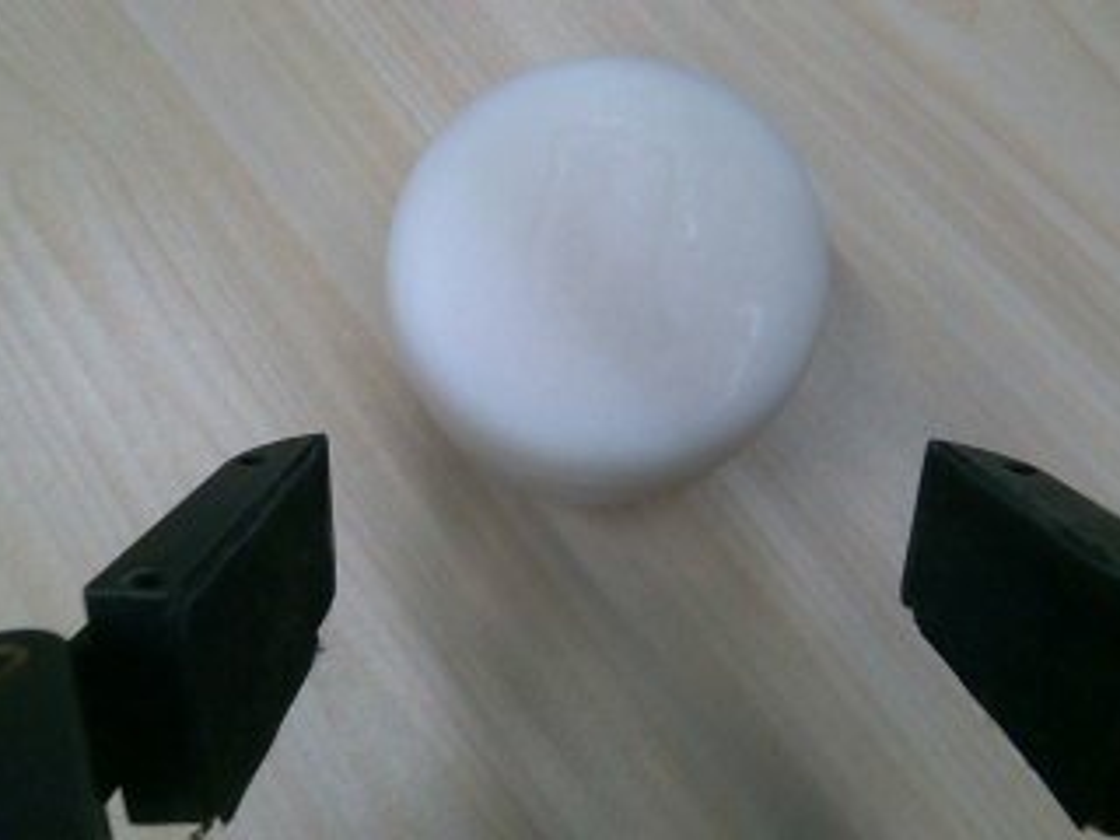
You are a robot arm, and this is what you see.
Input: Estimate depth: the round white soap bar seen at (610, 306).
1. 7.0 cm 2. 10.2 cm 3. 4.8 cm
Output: 2
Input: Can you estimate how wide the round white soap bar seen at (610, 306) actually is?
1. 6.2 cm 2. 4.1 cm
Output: 1
